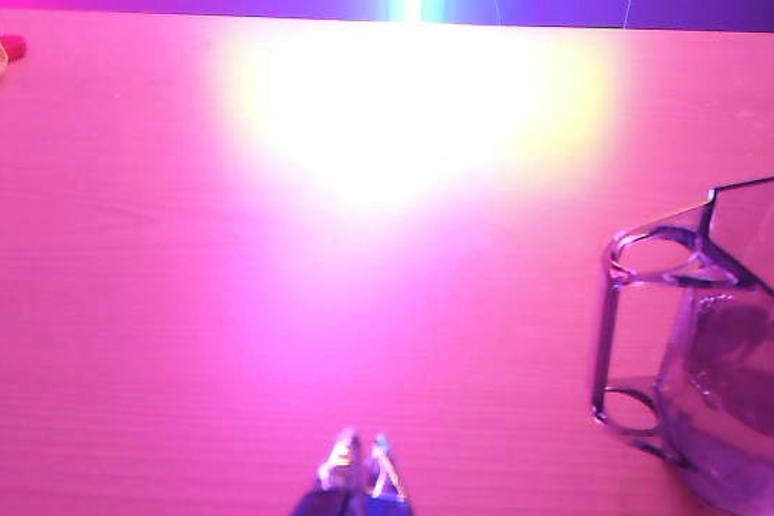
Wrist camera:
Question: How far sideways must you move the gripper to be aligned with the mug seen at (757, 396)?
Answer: Right: 10.7cm.

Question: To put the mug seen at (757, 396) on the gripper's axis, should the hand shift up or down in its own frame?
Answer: Down.

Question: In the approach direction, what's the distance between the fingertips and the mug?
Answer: 7.7cm.

